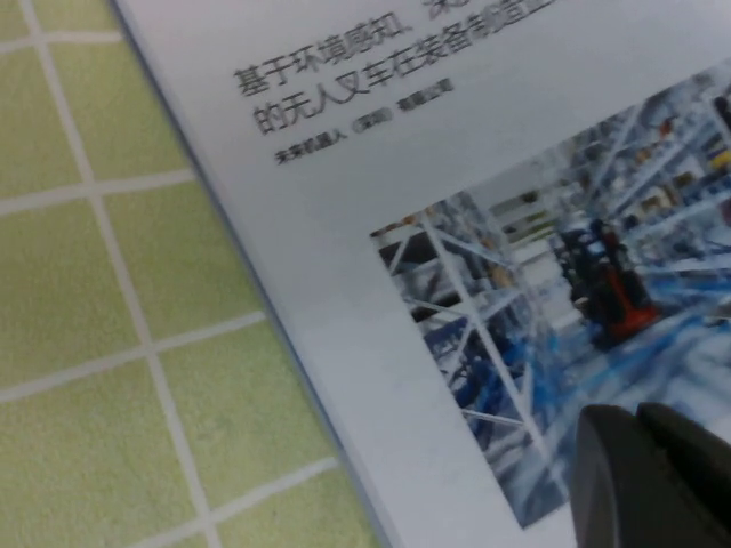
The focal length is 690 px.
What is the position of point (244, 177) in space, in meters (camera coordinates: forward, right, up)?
(0.219, -0.037, 0.033)

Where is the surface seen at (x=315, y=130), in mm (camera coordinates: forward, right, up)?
(230, -15, 51)

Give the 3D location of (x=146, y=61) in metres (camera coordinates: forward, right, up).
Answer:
(0.221, -0.068, 0.071)

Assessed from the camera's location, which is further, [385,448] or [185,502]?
[385,448]

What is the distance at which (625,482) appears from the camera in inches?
3.39

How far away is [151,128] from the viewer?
21.5 centimetres

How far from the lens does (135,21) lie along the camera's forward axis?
224 millimetres

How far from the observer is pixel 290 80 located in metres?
0.232

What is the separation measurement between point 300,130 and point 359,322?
67mm

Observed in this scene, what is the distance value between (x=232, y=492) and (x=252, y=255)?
0.070 metres

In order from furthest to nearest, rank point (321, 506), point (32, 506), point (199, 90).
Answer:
1. point (199, 90)
2. point (321, 506)
3. point (32, 506)

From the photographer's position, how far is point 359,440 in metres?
0.205

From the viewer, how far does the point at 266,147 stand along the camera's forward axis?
0.223m

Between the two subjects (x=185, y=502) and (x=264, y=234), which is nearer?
(x=185, y=502)

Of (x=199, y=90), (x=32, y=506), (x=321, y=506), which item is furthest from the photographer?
(x=199, y=90)

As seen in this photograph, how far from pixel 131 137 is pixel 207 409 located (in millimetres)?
86

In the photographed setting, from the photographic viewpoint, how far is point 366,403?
0.685 feet

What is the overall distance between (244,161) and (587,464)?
0.487 ft

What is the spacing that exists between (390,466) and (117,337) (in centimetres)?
8.7

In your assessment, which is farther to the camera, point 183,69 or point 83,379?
point 183,69

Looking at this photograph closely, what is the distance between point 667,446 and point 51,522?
0.492ft

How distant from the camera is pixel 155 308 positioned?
0.653 ft

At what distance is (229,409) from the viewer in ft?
0.646
